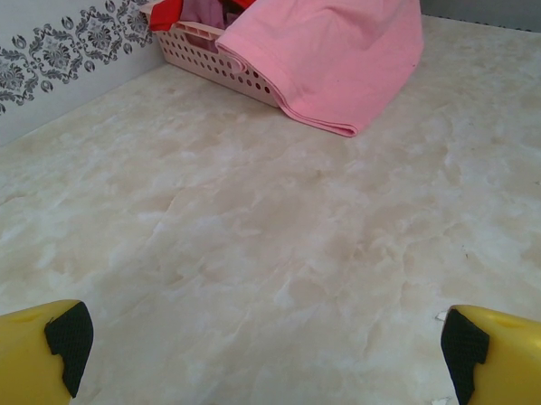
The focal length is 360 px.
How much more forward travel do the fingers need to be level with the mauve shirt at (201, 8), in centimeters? 37.5 centimeters
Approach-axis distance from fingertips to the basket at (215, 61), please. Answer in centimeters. 38.6 centimeters
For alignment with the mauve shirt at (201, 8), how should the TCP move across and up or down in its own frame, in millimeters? Left 72 millimeters / up 82 millimeters
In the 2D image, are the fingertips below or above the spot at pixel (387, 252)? Below
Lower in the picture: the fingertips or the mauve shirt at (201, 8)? The fingertips
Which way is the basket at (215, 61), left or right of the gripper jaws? Left
